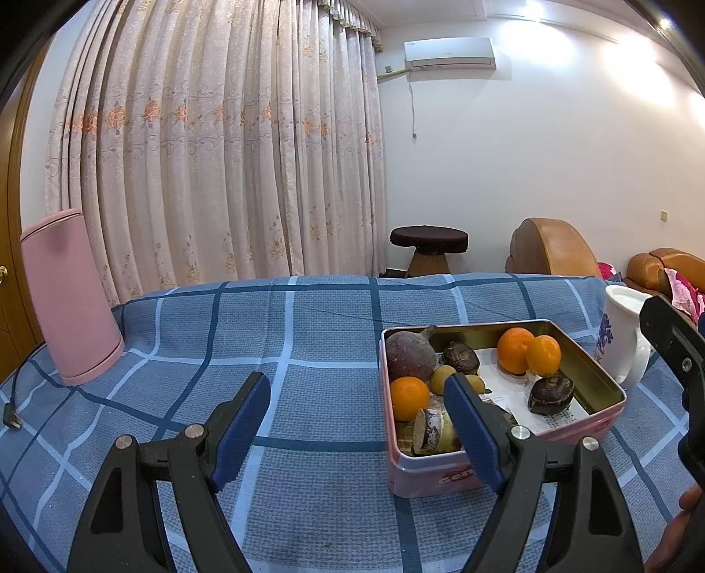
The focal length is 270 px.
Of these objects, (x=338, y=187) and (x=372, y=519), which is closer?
(x=372, y=519)

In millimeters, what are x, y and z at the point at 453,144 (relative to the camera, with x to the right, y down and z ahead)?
(866, -1400, 1980)

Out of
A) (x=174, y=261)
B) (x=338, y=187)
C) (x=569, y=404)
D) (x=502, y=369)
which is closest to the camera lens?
(x=569, y=404)

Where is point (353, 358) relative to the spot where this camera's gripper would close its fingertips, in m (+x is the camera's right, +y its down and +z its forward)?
(-0.002, 0.024, 0.158)

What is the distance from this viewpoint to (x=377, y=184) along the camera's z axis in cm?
222.1

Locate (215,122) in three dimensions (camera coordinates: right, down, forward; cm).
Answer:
(-61.0, -79.6, 87.6)

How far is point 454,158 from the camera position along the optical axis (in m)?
2.032

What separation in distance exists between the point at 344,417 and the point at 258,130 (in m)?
1.353

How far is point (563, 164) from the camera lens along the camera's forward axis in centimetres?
155.7

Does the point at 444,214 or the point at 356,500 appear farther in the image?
the point at 444,214

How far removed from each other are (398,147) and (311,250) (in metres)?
1.396

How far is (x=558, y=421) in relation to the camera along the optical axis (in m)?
0.173

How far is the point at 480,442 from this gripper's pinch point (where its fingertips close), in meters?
0.071

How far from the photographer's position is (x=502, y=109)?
161.1 centimetres

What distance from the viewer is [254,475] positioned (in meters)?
0.156

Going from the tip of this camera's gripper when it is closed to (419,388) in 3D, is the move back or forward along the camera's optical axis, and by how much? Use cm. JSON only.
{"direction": "forward", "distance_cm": 6.8}

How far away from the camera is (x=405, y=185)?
233.0 cm

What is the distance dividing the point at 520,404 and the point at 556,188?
7.926ft

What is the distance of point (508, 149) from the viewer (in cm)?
176.5

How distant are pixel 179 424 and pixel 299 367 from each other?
0.452 ft

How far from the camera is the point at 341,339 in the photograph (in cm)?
30.5

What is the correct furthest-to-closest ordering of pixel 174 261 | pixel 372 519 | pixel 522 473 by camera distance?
pixel 174 261
pixel 372 519
pixel 522 473

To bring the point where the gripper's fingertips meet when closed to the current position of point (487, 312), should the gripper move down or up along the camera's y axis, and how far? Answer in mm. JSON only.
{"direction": "up", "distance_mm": 24}

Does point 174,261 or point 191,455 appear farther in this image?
point 174,261

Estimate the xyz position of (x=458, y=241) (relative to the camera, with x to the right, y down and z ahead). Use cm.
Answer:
(75.9, -45.7, 186.0)

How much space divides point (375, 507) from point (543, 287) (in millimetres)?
353

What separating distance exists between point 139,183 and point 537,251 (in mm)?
1745
